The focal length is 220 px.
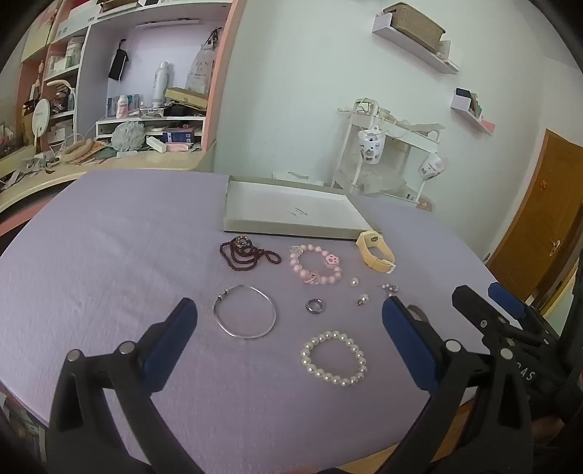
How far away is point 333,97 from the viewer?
2.817 ft

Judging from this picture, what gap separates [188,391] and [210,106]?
2.455 ft

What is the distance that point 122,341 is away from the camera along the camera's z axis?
0.517ft

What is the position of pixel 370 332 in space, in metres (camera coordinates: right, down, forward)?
(0.098, 0.116, 0.244)

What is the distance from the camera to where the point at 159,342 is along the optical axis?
0.217 feet

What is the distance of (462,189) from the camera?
1282mm

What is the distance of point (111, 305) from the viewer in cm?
18.3

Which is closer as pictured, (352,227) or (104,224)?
(104,224)

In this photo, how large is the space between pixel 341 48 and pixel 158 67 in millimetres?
801

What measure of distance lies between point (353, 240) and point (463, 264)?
34.2cm

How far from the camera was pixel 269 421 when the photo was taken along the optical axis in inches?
5.58

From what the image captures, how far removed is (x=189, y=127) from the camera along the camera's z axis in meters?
0.677

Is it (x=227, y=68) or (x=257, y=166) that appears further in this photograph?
(x=257, y=166)

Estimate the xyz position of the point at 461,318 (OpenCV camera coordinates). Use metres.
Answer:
(0.301, 0.141, 0.290)

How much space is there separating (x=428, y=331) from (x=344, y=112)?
3.438 ft

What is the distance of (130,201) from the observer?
351 mm

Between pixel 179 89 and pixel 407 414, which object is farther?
pixel 179 89

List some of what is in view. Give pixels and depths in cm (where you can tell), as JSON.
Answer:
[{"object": "empty shallow grey box lid", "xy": [292, 213], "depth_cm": 44.0}, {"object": "wooden door", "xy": [547, 214]}, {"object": "dark bead necklace", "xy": [248, 253]}]
